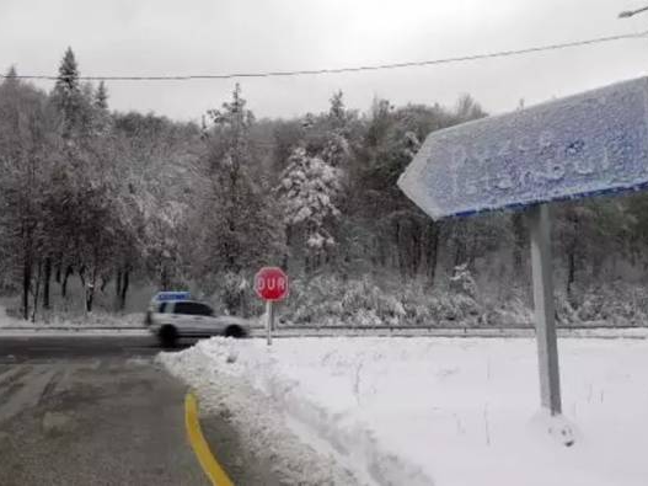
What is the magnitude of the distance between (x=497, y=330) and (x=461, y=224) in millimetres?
18286

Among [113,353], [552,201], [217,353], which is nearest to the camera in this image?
[552,201]

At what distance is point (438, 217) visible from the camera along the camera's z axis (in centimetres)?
655

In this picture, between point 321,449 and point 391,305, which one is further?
point 391,305

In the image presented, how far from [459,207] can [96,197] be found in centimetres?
3581

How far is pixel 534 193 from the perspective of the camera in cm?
584

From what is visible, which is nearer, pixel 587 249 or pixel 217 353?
pixel 217 353

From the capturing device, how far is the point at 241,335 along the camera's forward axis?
2738 cm

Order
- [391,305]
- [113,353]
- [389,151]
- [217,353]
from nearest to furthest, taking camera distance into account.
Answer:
[217,353]
[113,353]
[391,305]
[389,151]

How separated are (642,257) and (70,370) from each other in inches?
2054

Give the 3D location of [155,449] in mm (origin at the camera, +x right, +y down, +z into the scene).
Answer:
(-1664, 2041, 6695)

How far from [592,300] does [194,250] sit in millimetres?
25229

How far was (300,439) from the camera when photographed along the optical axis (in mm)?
6931

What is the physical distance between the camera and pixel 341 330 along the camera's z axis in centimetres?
3108

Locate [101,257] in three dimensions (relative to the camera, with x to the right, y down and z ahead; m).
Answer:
(-13.24, 0.88, 40.17)

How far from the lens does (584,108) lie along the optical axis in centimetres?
561

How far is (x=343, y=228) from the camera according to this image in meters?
50.0

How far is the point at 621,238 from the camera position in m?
52.6

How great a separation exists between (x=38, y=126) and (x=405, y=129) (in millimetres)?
24120

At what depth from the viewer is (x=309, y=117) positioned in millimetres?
60797

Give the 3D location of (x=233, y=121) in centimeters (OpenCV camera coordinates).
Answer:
(-577, -772, 4322)

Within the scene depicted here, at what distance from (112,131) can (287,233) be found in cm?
1872

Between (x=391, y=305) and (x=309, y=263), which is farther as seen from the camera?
(x=309, y=263)
